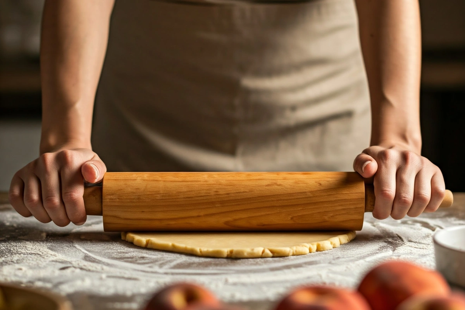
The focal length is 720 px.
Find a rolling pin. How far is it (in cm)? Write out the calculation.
Position in the image: (231, 202)
Opposite edges: (86, 202), (452, 200)
Size in pixels = sqrt((452 - 86)^2 + (202 - 200)^2) = 366 px
Physical size: about 33.9 cm
Distance = focal length * physical size / size in pixels = 720 * 33.9 / 366 = 66.7 cm
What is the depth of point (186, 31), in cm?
86.2
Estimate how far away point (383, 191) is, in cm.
65.6
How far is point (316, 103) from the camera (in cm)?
89.1
